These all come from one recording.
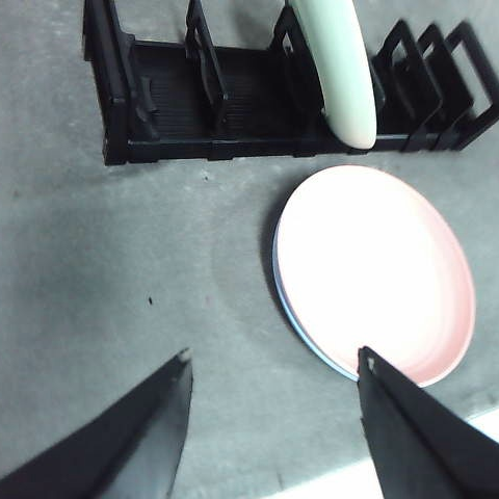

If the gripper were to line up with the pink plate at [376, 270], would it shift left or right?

right

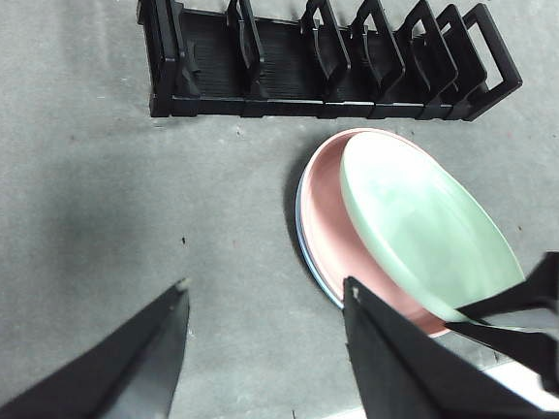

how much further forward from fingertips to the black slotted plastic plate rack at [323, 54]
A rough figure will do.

approx. 15 inches

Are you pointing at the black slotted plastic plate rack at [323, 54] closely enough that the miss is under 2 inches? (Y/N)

N

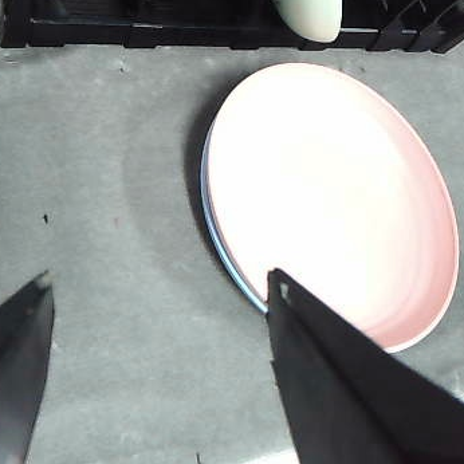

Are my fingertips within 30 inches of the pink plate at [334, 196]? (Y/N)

Y

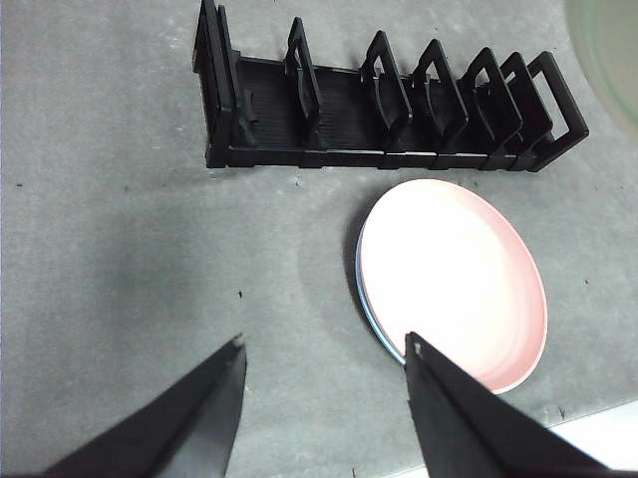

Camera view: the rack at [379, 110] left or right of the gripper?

right

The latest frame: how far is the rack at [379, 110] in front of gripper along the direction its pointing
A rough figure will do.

approx. 15 inches

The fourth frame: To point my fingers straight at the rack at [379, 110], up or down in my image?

up

